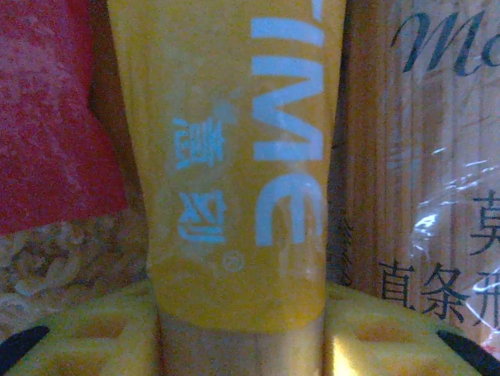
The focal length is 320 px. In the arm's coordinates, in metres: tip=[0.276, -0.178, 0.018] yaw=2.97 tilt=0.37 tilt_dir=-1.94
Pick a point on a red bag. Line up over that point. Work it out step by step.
Red bag: pixel (30, 103)
Where the gripper would land: (240, 295)
Gap right in the image: about -0.044 m
Gap up in the image: about 0.052 m
Image right, in the arm's axes = (cos(yaw), sin(yaw)) = (cos(2.97), sin(2.97)) = (-0.985, 0.171)
Image up, in the arm's axes = (-sin(yaw), cos(yaw)) = (-0.171, -0.985)
Move = gap right * image right + gap up * image up = -0.044 * (-0.985, 0.171) + 0.052 * (-0.171, -0.985) = (0.034, -0.059) m
Target = tip + move = (0.276, -0.178) + (0.034, -0.059) = (0.310, -0.237) m
Length of the move = sqrt(0.034^2 + (-0.059)^2) = 0.068 m
Already lined up (within 0.02 m)? 0.068 >= 0.02, so no
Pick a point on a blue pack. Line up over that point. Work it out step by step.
Blue pack: pixel (417, 187)
Where the gripper would land: (240, 295)
Gap right in the image: about 0.041 m
Gap up in the image: about 0.034 m
Image right, in the arm's axes = (cos(yaw), sin(yaw)) = (cos(2.97), sin(2.97)) = (-0.985, 0.171)
Image up, in the arm's axes = (-sin(yaw), cos(yaw)) = (-0.171, -0.985)
Move = gap right * image right + gap up * image up = 0.041 * (-0.985, 0.171) + 0.034 * (-0.171, -0.985) = (-0.046, -0.026) m
Target = tip + move = (0.276, -0.178) + (-0.046, -0.026) = (0.230, -0.204) m
Length of the move = sqrt((-0.046)^2 + (-0.026)^2) = 0.053 m
Already lined up (within 0.02 m)? 0.053 >= 0.02, so no
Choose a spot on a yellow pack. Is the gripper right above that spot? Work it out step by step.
Yellow pack: pixel (236, 145)
Where the gripper would land: (240, 295)
Gap right in the image: about -0.003 m
Gap up in the image: about 0.044 m
Image right, in the arm's axes = (cos(yaw), sin(yaw)) = (cos(2.97), sin(2.97)) = (-0.985, 0.171)
Image up, in the arm's axes = (-sin(yaw), cos(yaw)) = (-0.171, -0.985)
Move = gap right * image right + gap up * image up = -0.003 * (-0.985, 0.171) + 0.044 * (-0.171, -0.985) = (-0.005, -0.044) m
Target = tip + move = (0.276, -0.178) + (-0.005, -0.044) = (0.271, -0.222) m
Length of the move = sqrt((-0.005)^2 + (-0.044)^2) = 0.044 m
Lined up (within 0.02 m)? 0.044 >= 0.02, so no
